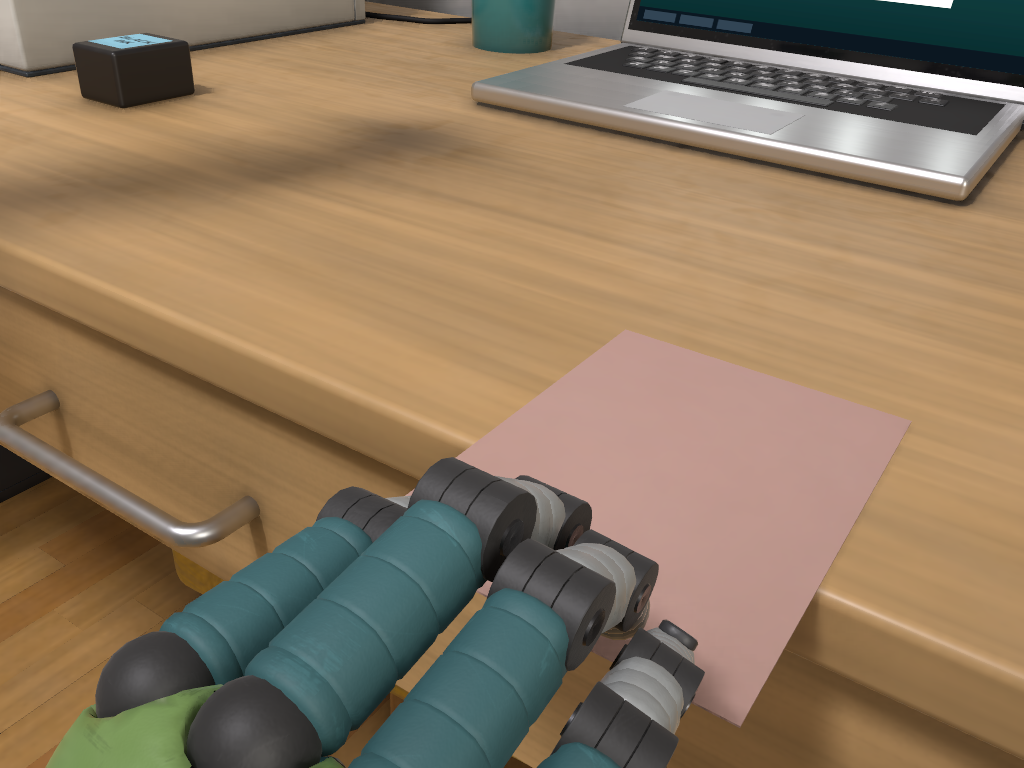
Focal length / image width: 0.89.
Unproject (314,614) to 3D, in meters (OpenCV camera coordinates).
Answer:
(-0.028, 0.033, 0.130)

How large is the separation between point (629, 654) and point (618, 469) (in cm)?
12.2

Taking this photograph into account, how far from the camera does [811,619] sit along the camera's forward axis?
0.757ft

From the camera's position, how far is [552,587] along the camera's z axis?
13.7 centimetres

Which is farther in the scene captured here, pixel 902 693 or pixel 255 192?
pixel 255 192

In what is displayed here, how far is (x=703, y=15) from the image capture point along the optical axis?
2.474 ft

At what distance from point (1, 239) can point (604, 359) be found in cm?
27.1

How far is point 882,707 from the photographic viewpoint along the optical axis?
0.241 m

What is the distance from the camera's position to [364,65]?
743mm

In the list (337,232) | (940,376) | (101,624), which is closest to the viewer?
(940,376)

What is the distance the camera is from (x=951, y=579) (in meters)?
0.232

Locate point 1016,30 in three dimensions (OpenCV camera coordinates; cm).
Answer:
(35.4, -24.8, 64.1)

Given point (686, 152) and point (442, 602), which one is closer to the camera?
point (442, 602)

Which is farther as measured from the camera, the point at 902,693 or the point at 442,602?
the point at 902,693

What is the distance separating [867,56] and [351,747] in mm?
899

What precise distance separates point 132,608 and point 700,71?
102.2 cm

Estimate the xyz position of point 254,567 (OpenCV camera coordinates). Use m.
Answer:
(-0.042, 0.030, 0.148)

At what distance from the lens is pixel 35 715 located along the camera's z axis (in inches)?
42.95

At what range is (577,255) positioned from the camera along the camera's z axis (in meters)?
0.409

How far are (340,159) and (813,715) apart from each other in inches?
15.29

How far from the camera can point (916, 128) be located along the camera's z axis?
57.2cm

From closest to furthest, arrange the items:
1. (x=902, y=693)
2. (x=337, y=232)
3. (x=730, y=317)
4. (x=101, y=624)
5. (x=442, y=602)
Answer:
(x=442, y=602), (x=902, y=693), (x=730, y=317), (x=337, y=232), (x=101, y=624)

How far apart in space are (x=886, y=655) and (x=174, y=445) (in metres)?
0.299
